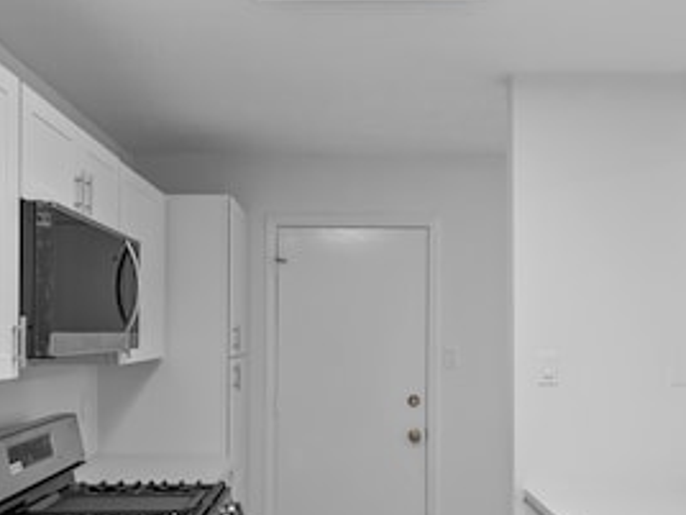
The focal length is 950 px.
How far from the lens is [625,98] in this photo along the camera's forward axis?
339 centimetres

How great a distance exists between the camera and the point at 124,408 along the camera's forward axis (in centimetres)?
418

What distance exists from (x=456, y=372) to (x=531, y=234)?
168cm

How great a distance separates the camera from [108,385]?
4.21m

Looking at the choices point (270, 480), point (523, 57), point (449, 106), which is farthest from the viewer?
point (270, 480)

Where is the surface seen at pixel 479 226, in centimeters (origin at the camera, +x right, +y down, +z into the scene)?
(70, -15, 489)

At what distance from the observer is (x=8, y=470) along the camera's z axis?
2657 millimetres

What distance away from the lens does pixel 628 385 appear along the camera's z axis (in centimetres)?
330

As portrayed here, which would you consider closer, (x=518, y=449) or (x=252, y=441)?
(x=518, y=449)

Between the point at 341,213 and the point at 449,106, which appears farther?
the point at 341,213

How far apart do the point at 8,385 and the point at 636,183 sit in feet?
7.32

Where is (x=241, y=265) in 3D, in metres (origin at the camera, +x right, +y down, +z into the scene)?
(-0.49, 0.04, 4.60)

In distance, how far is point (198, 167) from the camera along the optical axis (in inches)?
192

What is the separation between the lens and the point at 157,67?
3.28m

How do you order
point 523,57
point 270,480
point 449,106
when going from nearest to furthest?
point 523,57 < point 449,106 < point 270,480

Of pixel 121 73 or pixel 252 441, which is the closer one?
pixel 121 73

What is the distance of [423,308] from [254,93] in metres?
1.70

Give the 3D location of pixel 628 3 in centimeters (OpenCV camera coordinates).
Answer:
(78, -68, 268)

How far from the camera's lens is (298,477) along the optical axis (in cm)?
480

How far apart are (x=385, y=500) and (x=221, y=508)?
1981mm

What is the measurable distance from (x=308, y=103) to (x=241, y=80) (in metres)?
0.41

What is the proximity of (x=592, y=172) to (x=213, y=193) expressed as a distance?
2149 millimetres

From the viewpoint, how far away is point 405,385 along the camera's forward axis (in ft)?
15.9
